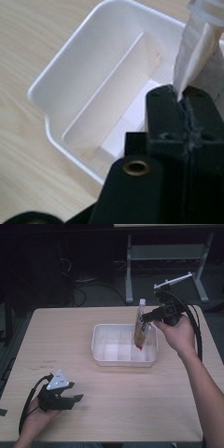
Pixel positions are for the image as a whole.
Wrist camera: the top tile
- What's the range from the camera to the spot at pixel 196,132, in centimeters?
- 8.0 cm
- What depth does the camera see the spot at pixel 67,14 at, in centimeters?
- 44.2 cm
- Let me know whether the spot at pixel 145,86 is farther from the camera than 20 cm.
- yes
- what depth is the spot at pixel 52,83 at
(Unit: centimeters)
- 30.5 cm
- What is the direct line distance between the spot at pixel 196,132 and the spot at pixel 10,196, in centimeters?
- 33.1 cm
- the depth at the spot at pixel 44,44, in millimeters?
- 436 mm
